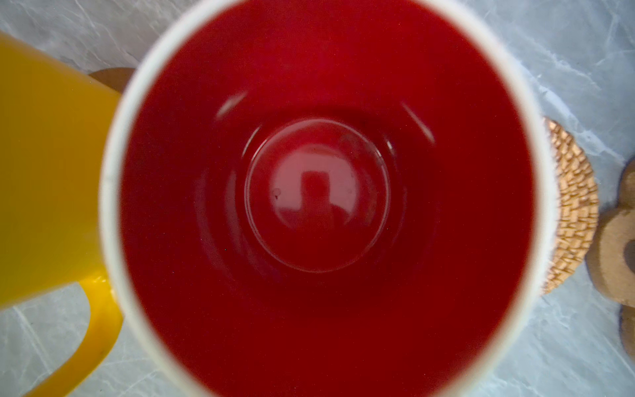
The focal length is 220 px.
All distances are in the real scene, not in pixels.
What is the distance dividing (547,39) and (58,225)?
24.0 cm

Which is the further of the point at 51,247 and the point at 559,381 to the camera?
the point at 559,381

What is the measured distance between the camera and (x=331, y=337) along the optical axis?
0.065 meters

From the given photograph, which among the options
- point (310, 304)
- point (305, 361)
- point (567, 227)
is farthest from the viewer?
point (567, 227)

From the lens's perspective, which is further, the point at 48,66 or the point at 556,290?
the point at 556,290

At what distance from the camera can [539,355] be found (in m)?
0.132

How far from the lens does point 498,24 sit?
0.133 meters

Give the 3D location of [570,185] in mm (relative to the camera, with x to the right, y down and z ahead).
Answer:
(148, -5, 126)

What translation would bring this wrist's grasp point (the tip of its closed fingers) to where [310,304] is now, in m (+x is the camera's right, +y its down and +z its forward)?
(0.001, -0.010, -0.005)

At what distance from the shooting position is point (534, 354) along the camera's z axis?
0.433 feet

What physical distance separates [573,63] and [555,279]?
0.390 feet

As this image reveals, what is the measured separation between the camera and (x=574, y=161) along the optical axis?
4.96 inches

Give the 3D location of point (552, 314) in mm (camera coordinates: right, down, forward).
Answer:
(144, 66, 132)

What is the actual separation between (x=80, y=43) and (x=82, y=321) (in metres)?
0.164

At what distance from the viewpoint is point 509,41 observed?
5.24 inches

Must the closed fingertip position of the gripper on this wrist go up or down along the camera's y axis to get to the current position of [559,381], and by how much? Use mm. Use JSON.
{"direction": "down", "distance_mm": 52}

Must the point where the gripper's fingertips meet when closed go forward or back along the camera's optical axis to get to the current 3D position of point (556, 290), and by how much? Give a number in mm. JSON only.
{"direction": "forward", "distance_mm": 38}

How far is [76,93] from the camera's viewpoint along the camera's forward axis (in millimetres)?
68

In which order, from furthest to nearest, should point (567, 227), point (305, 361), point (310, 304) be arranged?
point (567, 227) > point (310, 304) > point (305, 361)

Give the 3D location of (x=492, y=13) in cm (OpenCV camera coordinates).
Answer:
(11.0, -10.1, 13.4)

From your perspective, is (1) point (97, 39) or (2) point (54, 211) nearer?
(2) point (54, 211)

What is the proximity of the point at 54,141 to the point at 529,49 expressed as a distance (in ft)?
0.726

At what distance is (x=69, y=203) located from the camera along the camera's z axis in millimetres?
61

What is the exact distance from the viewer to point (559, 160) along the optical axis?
0.127 m

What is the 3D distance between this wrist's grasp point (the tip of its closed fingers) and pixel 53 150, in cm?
9.7

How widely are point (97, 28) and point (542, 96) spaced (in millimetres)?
276
